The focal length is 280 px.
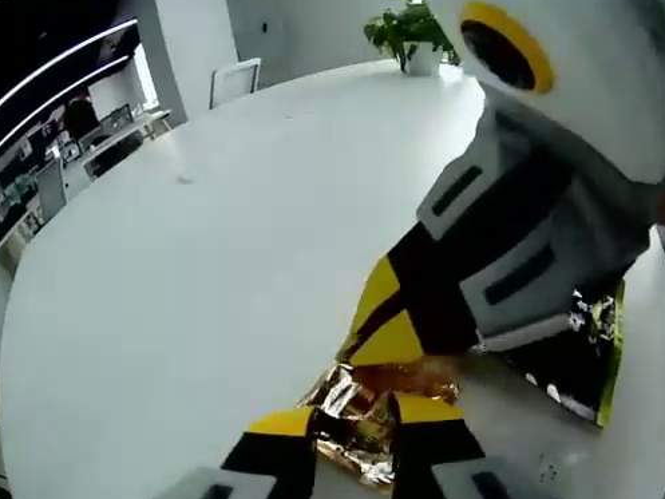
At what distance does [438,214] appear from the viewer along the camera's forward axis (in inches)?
4.20

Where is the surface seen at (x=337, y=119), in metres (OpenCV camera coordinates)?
(0.008, -0.223, 0.447)

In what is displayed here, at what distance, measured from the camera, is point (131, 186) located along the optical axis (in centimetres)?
43.7

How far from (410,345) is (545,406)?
8.7 cm

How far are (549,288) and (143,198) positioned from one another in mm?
480

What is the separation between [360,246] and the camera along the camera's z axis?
0.200m

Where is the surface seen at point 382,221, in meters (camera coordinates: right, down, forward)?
(0.039, -0.022, 0.218)

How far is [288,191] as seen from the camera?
0.909 feet

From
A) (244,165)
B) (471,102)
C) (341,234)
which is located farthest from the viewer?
(471,102)

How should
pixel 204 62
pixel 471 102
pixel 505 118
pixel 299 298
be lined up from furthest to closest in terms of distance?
1. pixel 204 62
2. pixel 471 102
3. pixel 299 298
4. pixel 505 118

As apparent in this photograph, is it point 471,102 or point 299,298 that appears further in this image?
point 471,102

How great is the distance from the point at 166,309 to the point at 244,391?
3.95 inches

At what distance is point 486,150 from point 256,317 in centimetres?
15.3

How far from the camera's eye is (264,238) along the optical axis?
0.225 meters

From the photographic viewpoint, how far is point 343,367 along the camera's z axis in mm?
131

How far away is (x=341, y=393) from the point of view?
0.396 feet

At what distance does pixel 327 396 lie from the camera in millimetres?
121

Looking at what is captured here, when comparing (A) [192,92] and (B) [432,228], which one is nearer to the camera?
(B) [432,228]

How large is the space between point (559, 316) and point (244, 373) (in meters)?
0.148

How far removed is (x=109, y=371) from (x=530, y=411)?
27.0cm

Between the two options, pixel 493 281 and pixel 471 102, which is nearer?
pixel 493 281

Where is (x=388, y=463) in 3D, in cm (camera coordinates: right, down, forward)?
(2.3, 8.9, 9.1)

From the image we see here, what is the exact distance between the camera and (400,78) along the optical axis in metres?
0.771
